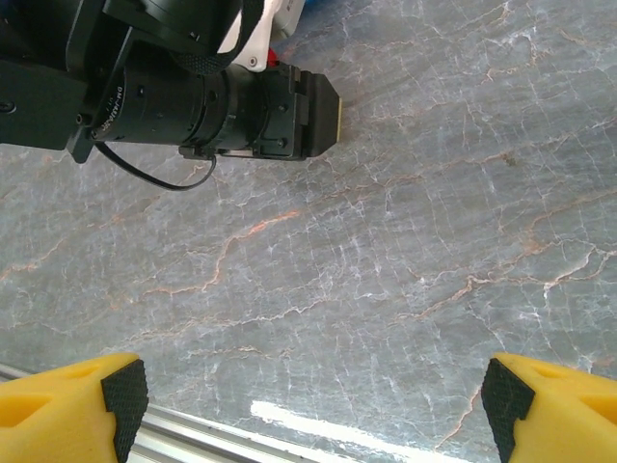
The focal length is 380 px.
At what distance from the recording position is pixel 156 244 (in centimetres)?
40.3

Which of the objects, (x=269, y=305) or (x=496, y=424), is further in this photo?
(x=269, y=305)

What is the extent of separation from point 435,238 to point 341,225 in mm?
77

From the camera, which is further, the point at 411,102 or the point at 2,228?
the point at 2,228

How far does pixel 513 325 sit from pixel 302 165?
0.213 m

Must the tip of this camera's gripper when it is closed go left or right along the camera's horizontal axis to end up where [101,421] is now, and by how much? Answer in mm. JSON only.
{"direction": "left", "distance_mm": 43}

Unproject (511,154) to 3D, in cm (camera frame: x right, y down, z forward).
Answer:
(14.7, -5.4, 27.6)

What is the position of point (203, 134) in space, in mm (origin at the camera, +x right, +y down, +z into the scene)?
(-64, -55, 220)

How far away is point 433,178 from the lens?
29.6 cm

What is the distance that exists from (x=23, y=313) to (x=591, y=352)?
1.961ft

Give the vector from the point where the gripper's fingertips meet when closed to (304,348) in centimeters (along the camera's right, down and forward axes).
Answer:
(-0.7, 6.5, 22.1)

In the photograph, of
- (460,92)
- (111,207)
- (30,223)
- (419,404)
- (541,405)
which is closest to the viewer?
(541,405)

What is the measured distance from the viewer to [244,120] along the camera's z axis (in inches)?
9.34

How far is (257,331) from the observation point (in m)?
0.335

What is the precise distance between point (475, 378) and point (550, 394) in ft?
0.705

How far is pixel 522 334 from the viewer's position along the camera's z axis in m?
0.252

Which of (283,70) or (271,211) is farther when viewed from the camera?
(271,211)

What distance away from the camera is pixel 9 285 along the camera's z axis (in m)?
0.501

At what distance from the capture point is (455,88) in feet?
0.992

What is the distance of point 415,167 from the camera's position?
0.996 feet

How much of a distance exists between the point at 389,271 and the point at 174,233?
0.755 feet

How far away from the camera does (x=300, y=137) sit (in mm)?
256

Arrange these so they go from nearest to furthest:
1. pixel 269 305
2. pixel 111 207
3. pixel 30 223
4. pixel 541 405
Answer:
pixel 541 405, pixel 269 305, pixel 111 207, pixel 30 223

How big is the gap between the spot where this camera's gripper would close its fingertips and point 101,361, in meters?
0.049

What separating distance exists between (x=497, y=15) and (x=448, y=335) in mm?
254

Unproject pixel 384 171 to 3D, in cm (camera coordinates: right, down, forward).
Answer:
(6.0, -4.8, 31.4)

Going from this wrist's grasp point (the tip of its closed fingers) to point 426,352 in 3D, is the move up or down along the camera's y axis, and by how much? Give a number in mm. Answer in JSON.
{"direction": "down", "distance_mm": 56}
